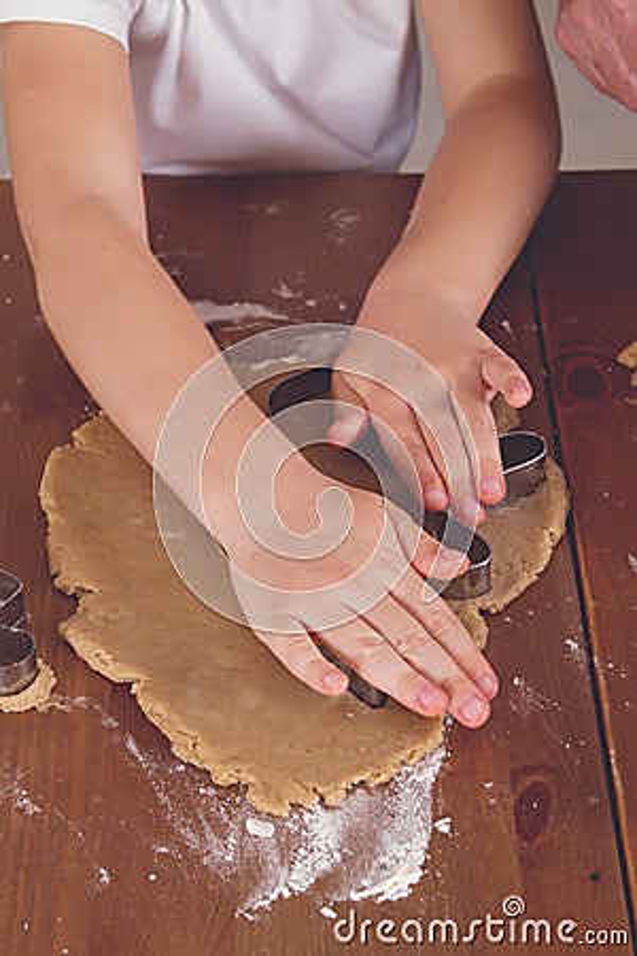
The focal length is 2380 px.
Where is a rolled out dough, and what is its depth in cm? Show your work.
Pixel: (224, 655)
Edge pixels: (54, 570), (440, 723)
Apparent size = sqrt((440 - 54)^2 + (723 - 570)^2) = 415 px
Physical size: about 23.0 cm
Distance = focal length * physical size / apparent size = 2380 * 23.0 / 415 = 131.9 cm
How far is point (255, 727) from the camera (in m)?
1.28
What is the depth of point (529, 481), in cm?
140.6
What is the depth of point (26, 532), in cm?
138.5
